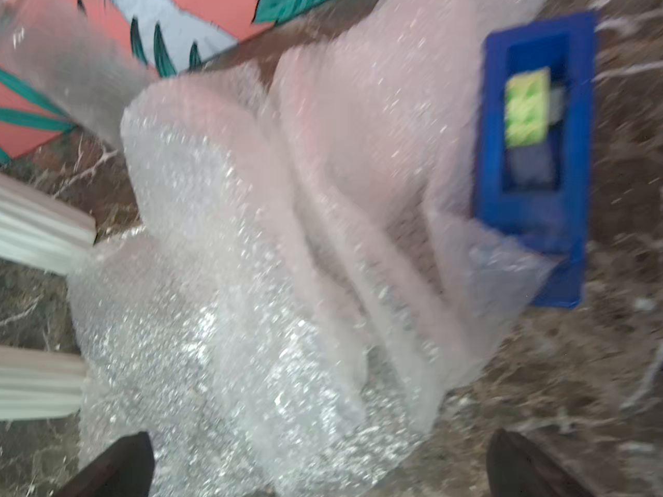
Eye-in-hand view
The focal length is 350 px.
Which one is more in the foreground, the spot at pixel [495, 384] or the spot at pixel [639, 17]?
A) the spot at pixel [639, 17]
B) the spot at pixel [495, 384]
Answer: B)
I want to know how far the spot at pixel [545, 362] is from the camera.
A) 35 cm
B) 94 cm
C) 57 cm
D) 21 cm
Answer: D)
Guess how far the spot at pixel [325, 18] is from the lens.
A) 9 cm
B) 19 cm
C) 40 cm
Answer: C)
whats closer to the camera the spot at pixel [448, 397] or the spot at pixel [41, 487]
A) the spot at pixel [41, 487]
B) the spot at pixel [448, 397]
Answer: B)
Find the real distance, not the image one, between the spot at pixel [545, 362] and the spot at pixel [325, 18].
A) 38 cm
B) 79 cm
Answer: A)
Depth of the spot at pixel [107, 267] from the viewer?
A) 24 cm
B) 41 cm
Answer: B)
